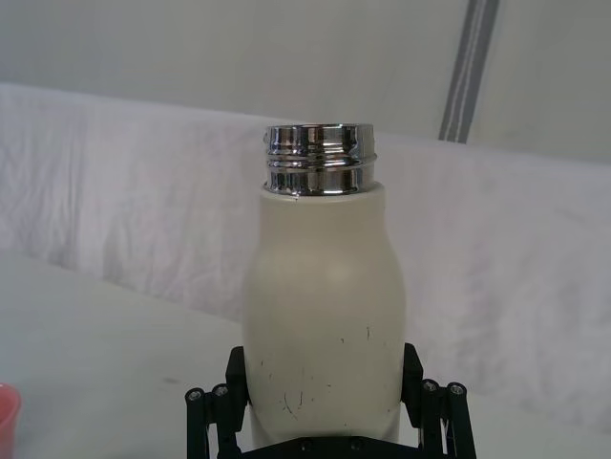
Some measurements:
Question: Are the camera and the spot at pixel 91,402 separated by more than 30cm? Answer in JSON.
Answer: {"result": true}

